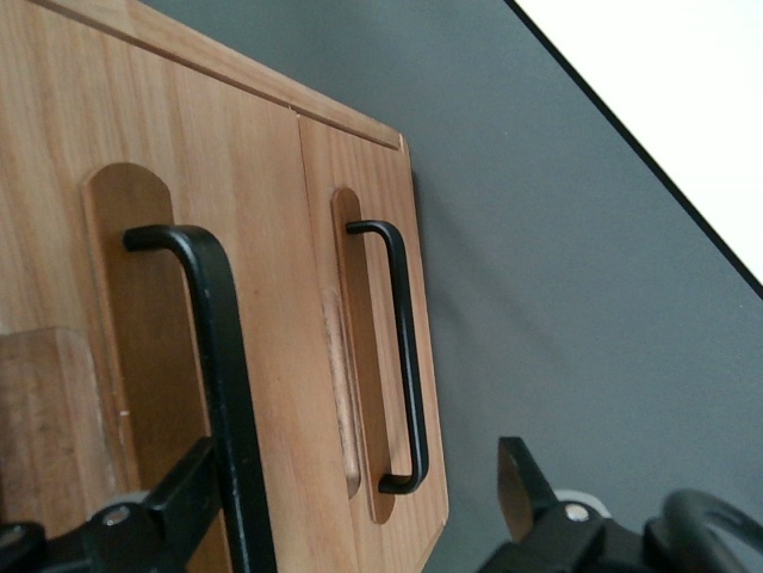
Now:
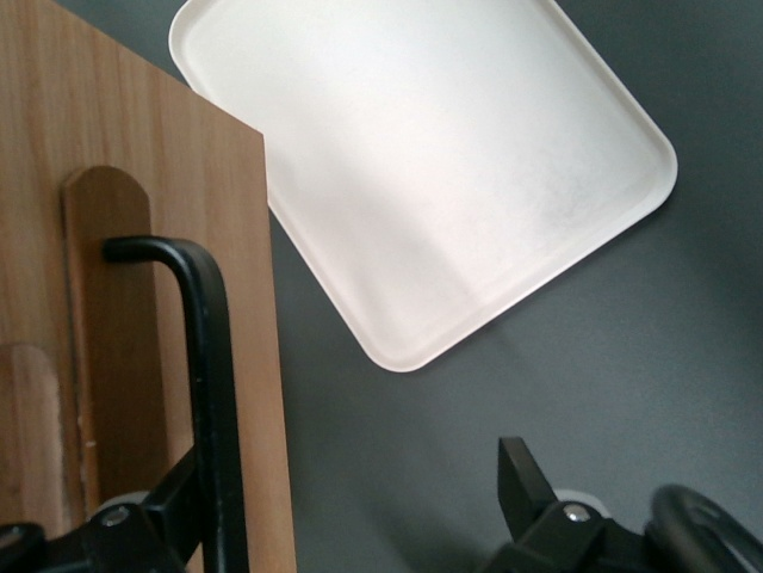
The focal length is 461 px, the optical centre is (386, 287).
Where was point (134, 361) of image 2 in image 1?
moved
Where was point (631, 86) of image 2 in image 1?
out of view
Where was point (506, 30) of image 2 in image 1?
out of view
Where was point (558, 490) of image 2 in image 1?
on the gripper
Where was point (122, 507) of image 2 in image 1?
on the gripper
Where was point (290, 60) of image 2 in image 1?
out of view
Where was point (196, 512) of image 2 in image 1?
on the gripper
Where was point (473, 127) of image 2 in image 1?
out of view
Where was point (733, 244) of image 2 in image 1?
out of view
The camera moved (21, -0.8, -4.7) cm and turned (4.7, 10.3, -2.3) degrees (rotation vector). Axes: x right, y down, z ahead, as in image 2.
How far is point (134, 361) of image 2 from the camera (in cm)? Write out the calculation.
In image 1: it moved, so can't triangulate
Depth ≈ 14.7 cm
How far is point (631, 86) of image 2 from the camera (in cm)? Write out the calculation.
In image 1: out of view, so can't triangulate
Depth ≈ 33.5 cm
